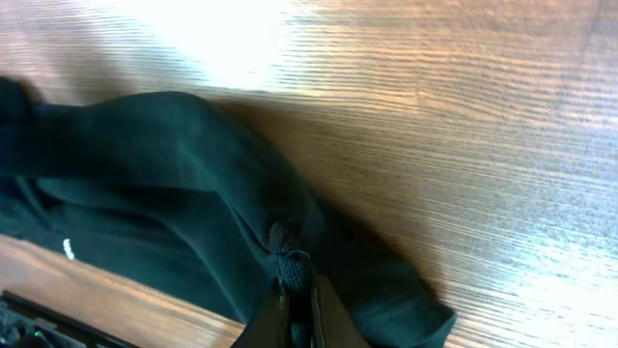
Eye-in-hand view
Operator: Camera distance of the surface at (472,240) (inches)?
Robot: Its depth is about 8.4 in.
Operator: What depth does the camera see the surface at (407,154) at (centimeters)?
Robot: I'd say 20.8 cm.
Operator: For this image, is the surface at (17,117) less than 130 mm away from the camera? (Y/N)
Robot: N
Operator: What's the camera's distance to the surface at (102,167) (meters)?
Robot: 0.284 m.
